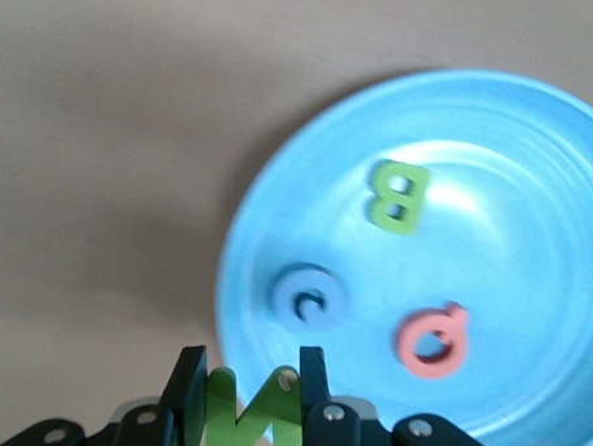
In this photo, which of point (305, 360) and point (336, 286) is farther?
point (336, 286)

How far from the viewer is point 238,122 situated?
215 millimetres

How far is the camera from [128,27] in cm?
20.2

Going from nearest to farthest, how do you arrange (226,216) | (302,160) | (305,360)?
1. (305,360)
2. (302,160)
3. (226,216)

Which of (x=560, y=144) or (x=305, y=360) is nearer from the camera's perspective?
(x=305, y=360)

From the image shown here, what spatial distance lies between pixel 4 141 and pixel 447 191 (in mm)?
195

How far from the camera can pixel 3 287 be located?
0.226 meters

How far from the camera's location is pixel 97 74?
0.206 meters

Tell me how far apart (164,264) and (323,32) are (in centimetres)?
12.4

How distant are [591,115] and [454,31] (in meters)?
0.065

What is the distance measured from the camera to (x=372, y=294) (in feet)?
0.767

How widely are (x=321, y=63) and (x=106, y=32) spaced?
9.1 centimetres

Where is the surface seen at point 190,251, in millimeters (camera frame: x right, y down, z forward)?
(-48, 13, 228)

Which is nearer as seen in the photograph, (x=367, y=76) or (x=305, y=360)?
(x=305, y=360)

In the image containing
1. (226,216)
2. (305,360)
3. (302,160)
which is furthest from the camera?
(226,216)

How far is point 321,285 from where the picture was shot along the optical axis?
0.223m

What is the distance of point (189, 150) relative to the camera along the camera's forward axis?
8.53 inches

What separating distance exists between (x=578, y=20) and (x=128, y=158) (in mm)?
206

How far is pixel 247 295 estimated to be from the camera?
216 millimetres

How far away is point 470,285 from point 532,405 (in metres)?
0.067

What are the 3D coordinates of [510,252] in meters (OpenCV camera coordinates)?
(0.098, 0.013, 0.232)

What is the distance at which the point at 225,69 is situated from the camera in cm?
20.9

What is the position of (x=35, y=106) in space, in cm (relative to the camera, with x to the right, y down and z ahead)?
(-11.2, -5.0, 20.7)
